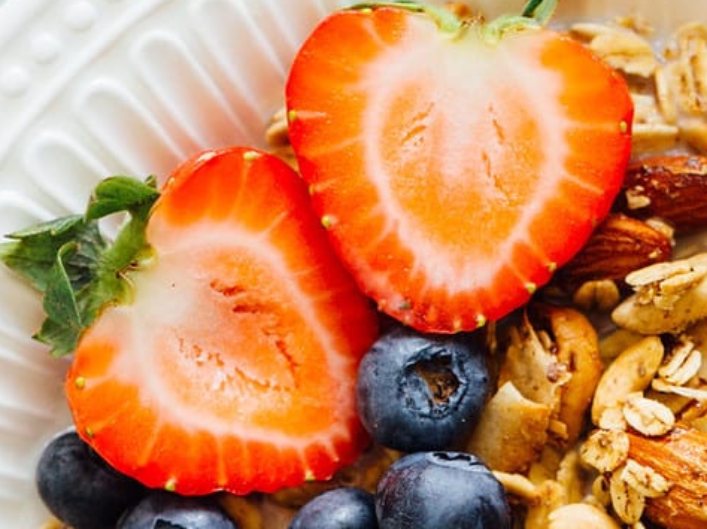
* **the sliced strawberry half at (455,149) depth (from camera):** 34 centimetres
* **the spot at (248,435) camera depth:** 34 centimetres
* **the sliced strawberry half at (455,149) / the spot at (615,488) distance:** 5 centimetres
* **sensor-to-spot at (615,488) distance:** 34 centimetres
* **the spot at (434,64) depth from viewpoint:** 34 centimetres
